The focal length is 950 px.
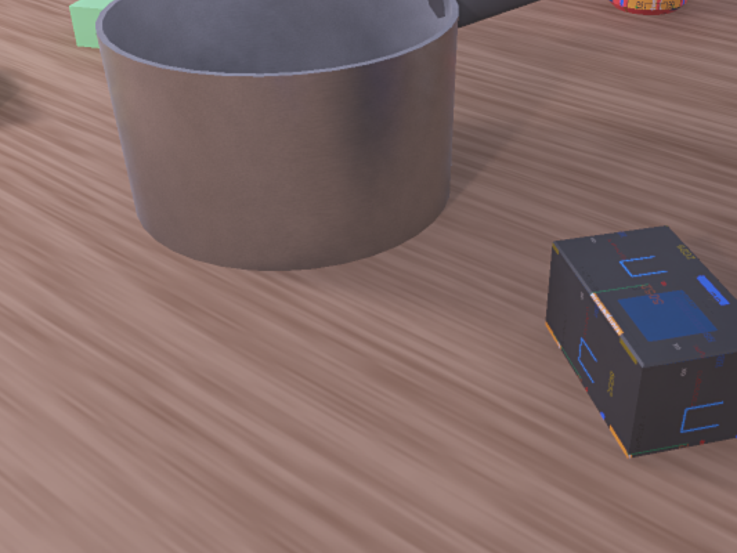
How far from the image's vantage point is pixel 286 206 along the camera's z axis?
419mm

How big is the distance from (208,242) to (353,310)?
7.8 cm

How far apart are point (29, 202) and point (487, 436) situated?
286 mm

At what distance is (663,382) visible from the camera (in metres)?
0.31

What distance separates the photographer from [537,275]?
0.43 meters

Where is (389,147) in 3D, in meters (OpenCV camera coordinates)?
(0.009, -0.057, 0.420)

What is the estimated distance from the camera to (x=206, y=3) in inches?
20.50

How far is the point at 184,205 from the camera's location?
0.43 meters

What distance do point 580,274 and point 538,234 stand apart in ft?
0.35

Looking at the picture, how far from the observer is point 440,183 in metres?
0.47

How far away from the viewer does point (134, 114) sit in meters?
0.42

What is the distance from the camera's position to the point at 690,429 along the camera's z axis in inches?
12.92

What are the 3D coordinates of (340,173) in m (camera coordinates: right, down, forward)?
(-0.012, -0.045, 0.415)

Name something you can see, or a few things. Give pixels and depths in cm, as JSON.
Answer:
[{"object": "box", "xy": [657, 340], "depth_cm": 31.7}, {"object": "pot", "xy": [318, 130], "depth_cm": 40.1}]
